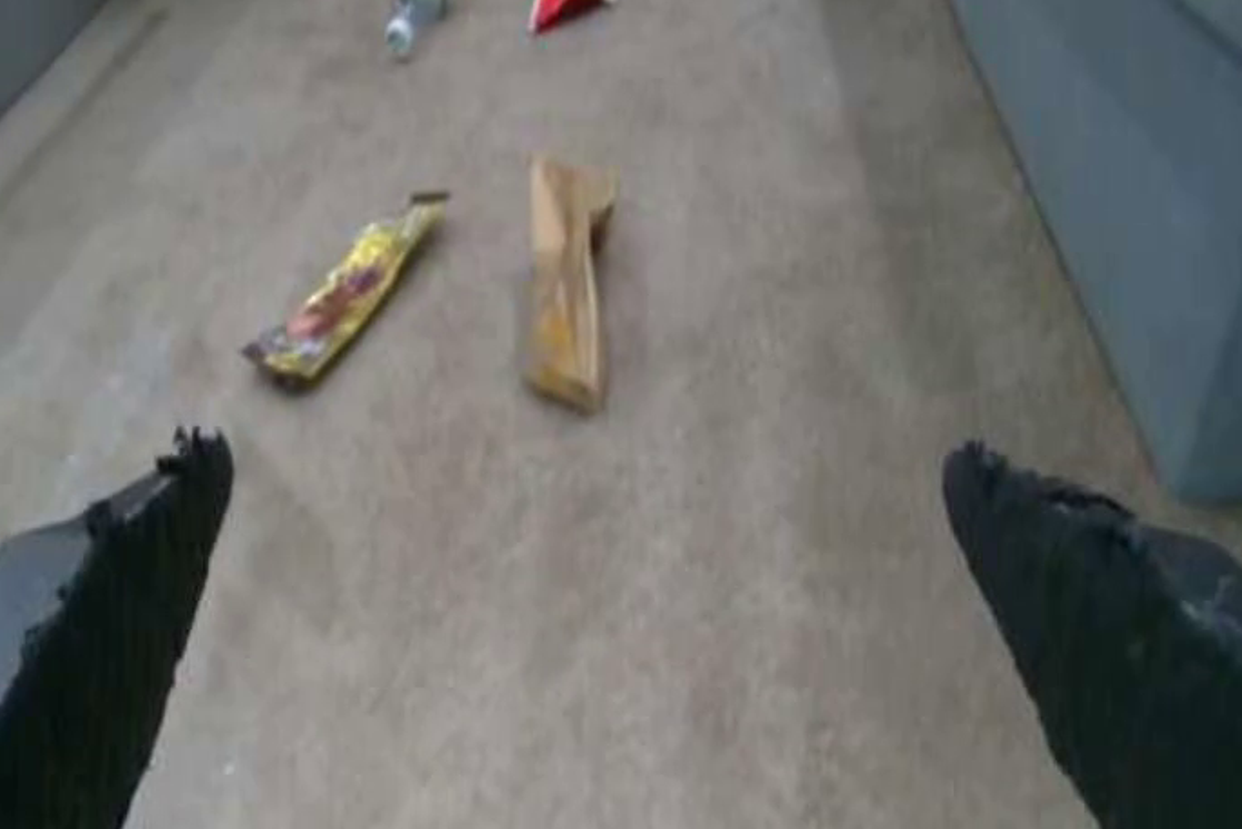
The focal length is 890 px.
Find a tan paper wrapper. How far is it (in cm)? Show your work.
Pixel: (570, 195)
Edges: (568, 403), (573, 167)
Size in the image = sqrt((573 - 568)^2 + (403 - 167)^2) = 236 px
True size: about 16.7 cm
Distance = focal length * true size / size in the image = 890 * 16.7 / 236 = 63.0 cm
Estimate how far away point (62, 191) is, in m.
1.042
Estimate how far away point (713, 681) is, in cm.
46.7
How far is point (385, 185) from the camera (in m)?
0.890
